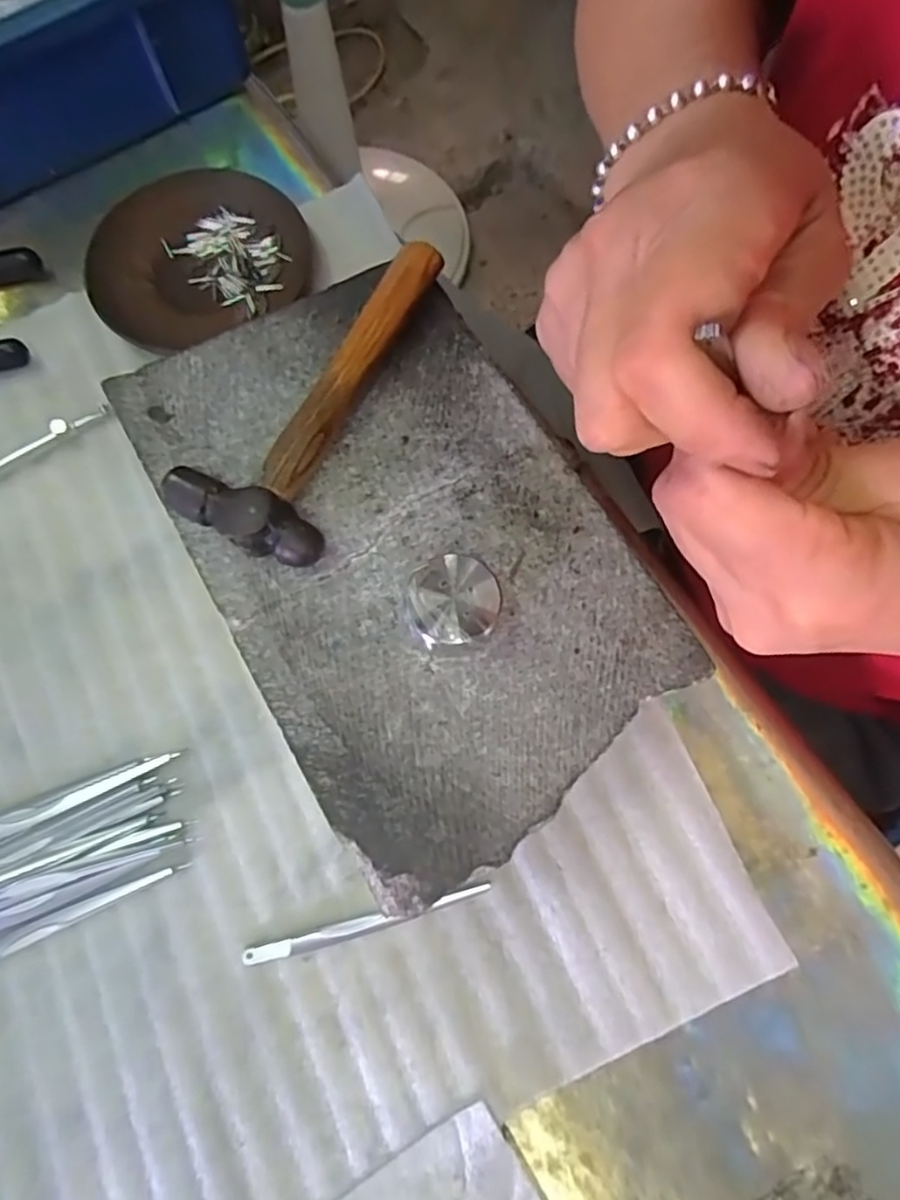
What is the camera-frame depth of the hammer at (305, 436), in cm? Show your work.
Edge pixels: (171, 511), (440, 254)
Real size parallel to the image plane ≈ 15.2 cm
Apparent size = √((440 - 171)² + (511 - 254)²) = 372 px
Focal length ≈ 670 px
Depth = focal length × real size / apparent size = 670 × 15.2 / 372 = 27.4 cm
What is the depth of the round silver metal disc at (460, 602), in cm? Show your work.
Edge pixels: (454, 553), (454, 648)
Real size parallel to the image plane ≈ 3.5 cm
Apparent size = 648 - 553 = 95 px
Depth = focal length × real size / apparent size = 670 × 3.5 / 95 = 24.7 cm
